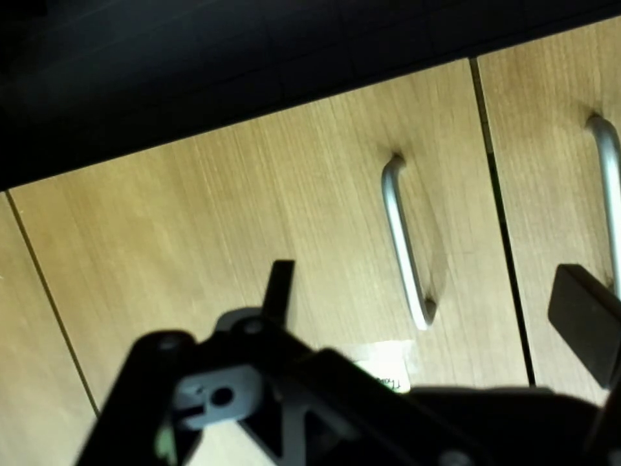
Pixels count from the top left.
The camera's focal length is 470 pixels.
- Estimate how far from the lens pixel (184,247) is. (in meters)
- 0.369 meters
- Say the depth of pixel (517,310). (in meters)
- 0.292 meters
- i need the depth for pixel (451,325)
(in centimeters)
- 30.5 centimeters
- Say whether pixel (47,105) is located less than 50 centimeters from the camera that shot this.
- no
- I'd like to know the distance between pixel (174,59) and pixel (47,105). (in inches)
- 10.5 inches
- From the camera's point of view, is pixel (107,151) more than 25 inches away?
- yes
